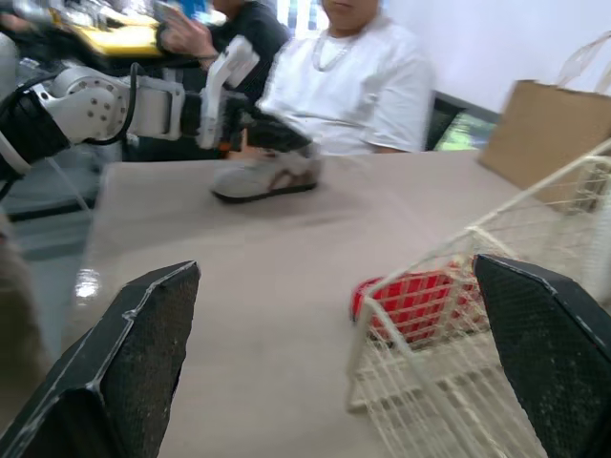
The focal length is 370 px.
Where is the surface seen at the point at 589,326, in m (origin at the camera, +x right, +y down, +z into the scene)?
(0.049, 0.016, 0.063)

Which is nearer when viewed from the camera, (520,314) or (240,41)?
(520,314)

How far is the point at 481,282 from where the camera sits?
10.0 cm

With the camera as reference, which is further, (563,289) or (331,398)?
(331,398)

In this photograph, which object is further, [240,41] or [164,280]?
[240,41]

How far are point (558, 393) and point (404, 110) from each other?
32.87 inches

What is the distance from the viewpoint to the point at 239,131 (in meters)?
0.431

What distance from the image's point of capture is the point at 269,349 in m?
0.294

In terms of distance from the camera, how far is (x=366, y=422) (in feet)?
0.822

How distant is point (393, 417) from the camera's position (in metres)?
0.255

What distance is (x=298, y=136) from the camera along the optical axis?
0.458 m

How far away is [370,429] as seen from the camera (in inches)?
9.70

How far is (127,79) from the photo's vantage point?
0.383m

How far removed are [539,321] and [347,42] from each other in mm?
934

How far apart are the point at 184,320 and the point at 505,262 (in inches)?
3.11

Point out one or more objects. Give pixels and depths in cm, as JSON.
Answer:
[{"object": "grey sneaker", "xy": [268, 176], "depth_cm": 47.4}, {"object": "white shirt", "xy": [353, 67], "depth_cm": 86.5}]

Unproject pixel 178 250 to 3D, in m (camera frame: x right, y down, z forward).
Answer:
(-0.133, 0.020, 0.391)
